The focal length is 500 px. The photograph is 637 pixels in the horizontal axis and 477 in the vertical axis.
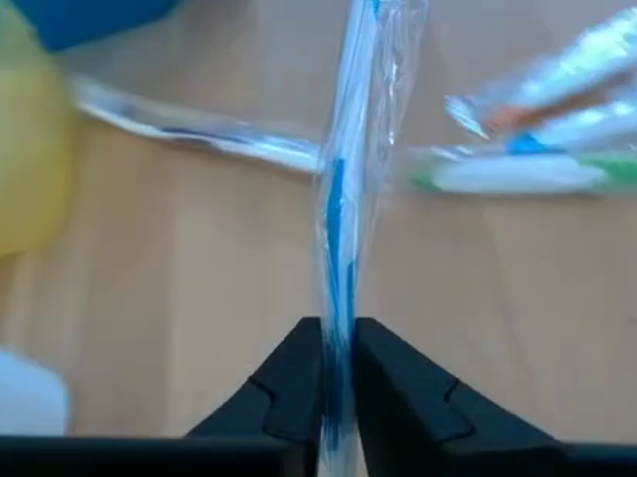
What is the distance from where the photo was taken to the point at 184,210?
0.783 ft

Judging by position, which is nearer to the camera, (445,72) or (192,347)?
(192,347)

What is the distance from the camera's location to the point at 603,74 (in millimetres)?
205

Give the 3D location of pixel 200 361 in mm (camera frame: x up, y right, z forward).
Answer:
(-51, -49, 202)

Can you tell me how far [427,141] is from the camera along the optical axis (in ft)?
0.723

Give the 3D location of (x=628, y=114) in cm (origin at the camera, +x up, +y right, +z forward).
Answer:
(4.7, 11.7, 19.6)

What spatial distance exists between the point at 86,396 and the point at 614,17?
28.1 cm

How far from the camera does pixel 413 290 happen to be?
0.193 metres

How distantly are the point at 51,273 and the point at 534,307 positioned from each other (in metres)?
0.222

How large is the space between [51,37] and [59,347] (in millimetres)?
210

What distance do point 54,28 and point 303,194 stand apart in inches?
8.45

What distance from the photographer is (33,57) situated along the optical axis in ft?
0.851

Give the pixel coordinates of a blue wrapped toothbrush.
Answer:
(349,203)

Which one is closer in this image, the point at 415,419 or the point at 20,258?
the point at 415,419

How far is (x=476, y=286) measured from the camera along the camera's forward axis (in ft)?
0.616

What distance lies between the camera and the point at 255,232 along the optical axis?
0.223 m

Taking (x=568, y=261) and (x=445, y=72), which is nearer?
(x=568, y=261)

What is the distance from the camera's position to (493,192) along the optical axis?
200 millimetres
